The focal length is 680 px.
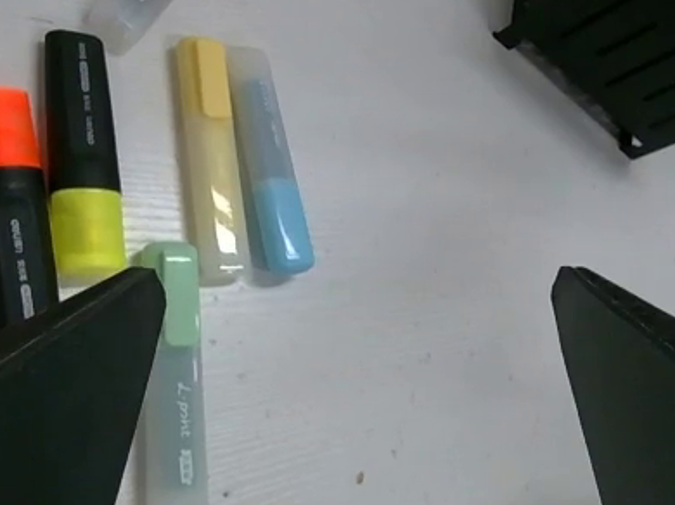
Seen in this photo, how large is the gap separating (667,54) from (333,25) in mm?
254

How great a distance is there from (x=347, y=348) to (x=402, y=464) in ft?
0.214

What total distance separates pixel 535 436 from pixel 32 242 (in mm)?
304

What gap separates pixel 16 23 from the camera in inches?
11.19

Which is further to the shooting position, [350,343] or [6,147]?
[350,343]

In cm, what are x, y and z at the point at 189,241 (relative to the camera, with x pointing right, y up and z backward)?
(-6.6, 0.5, -30.8)

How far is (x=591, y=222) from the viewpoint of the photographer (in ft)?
1.687

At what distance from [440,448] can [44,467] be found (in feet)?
0.948

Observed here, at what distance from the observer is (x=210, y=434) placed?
293mm

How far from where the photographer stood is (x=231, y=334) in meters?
0.309

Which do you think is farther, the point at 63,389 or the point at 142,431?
the point at 142,431

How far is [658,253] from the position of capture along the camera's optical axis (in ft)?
1.863

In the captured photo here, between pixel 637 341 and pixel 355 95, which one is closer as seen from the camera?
pixel 637 341

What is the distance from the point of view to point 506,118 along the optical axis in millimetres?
481

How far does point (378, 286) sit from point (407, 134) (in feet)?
0.342

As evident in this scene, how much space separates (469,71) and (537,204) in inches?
4.20

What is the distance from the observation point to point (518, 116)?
19.35 inches

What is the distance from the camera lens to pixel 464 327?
400 mm

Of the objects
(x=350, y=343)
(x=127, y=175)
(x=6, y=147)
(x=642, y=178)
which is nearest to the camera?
(x=6, y=147)

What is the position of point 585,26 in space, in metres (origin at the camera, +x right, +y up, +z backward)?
(0.179, 0.163, -0.468)

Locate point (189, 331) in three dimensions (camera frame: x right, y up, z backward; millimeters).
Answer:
(-60, -32, -283)

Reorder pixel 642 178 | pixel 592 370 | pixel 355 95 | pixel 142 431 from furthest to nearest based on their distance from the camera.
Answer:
pixel 642 178, pixel 355 95, pixel 142 431, pixel 592 370

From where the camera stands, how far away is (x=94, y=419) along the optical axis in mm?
119
